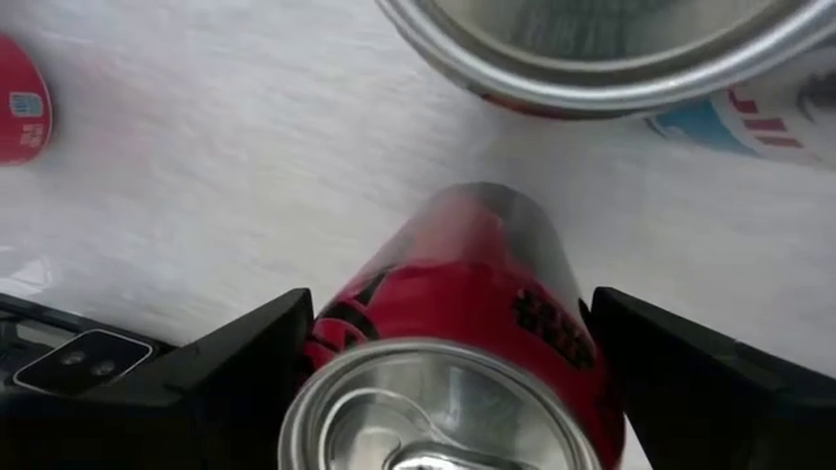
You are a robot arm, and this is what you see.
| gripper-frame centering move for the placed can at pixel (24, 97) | left 19 centimeters, up 5 centimeters |
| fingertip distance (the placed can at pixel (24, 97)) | 22 centimeters |
